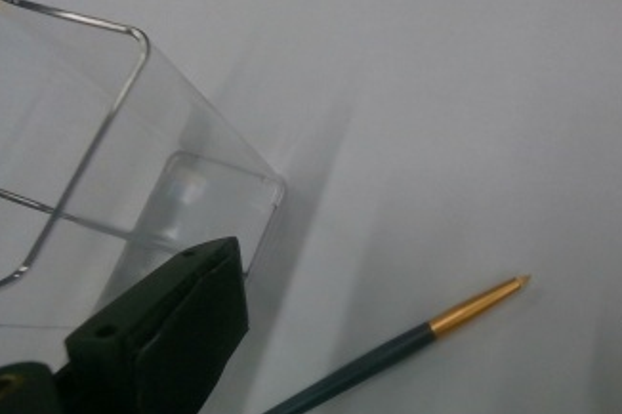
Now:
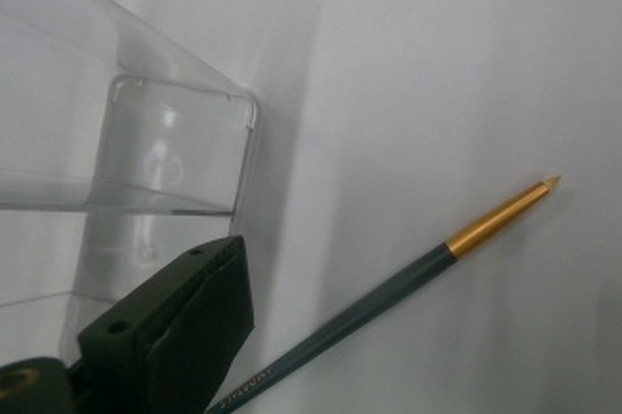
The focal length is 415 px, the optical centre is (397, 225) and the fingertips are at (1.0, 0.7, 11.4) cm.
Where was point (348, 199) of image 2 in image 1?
[347, 276]
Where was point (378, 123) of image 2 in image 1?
[383, 213]
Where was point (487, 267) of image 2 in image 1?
[466, 347]
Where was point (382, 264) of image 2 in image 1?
[370, 335]
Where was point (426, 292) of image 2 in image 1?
[406, 367]
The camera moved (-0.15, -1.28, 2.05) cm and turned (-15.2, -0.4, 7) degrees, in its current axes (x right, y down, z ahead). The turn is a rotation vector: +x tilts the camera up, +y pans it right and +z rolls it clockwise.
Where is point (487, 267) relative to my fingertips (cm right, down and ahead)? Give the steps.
In image 1: (466, 347)
Lens distortion: small
Corrected for the turn = (466, 347) rotated by (15.2, 0.4, -7) degrees = (474, 225)
Parallax in y = 225 − 267 = -42 px
Pixels from centre = 225 − 225 = 0 px
Depth = (focal length × move down − pixels from centre × move ahead) / parallax = (415 × (-1.28) − 0 × 2.05) / (-42) = (-531.2 − 0) / (-42) = -531.2 / (-42) = 12.6 cm
Right of the camera = (x − centre x) × depth / focal length = (487 − 397) × 12.6 / 415 = 2.7 cm
Down from the camera = (y − centre y) × depth / focal length = (267 − 225) × 12.6 / 415 = 1.3 cm
From the fingertips = (right, down, depth) − fingertips = (2.7, 1.3, 12.6) − (1.0, 0.7, 11.4) = (1.7, 0.6, 1.2) cm
Would closing now pinch that exact spot? maybe
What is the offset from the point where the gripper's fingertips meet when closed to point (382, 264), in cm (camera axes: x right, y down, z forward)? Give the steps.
In image 1: (370, 335)
Lens distortion: small
Corrected for the turn = (370, 335) rotated by (15.2, 0.4, -7) degrees = (380, 225)
Parallax in y = 225 − 264 = -39 px
Pixels from centre = 225 − 225 = 0 px
Depth = (focal length × move down − pixels from centre × move ahead) / parallax = (415 × (-1.28) − 0 × 2.05) / (-39) = (-531.2 − 0) / (-39) = -531.2 / (-39) = 13.6 cm
Right of the camera = (x − centre x) × depth / focal length = (382 − 397) × 13.6 / 415 = -0.5 cm
Down from the camera = (y − centre y) × depth / focal length = (264 − 225) × 13.6 / 415 = 1.3 cm
From the fingertips = (right, down, depth) − fingertips = (-0.5, 1.3, 13.6) − (1.0, 0.7, 11.4) = (-1.5, 0.6, 2.2) cm
Would closing now pinch that exact spot? no
